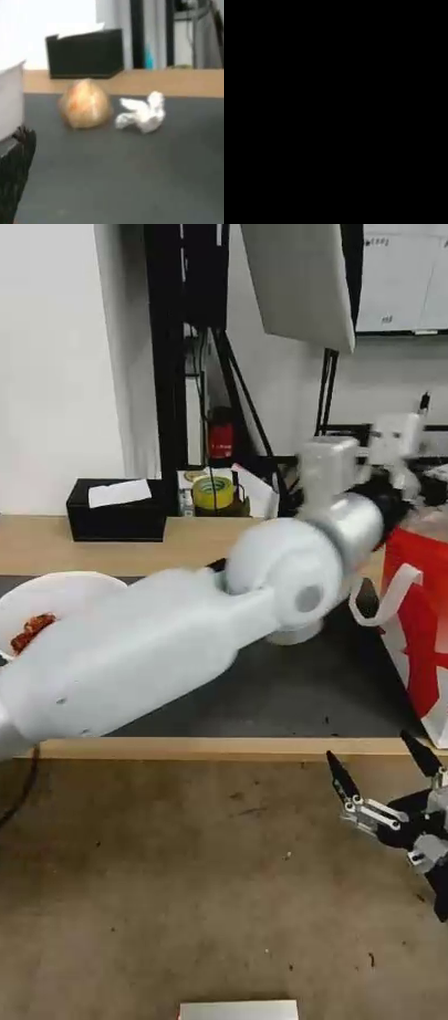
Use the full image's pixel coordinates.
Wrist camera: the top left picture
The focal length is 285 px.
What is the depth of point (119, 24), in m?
1.113
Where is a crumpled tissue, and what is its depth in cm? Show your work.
Position in the image: (140, 113)
Edges: (117, 115), (165, 111)
Size in the image = sqrt((165 - 117)^2 + (115 - 111)^2) = 48 px
Physical size: about 8.0 cm
Distance from the camera = focal length * physical size / size in the image = 285 * 8.0 / 48 = 47.5 cm
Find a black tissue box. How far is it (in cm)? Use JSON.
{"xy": [84, 52], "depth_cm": 86.0}
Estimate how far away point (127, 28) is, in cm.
118.0
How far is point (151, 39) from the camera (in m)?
1.402
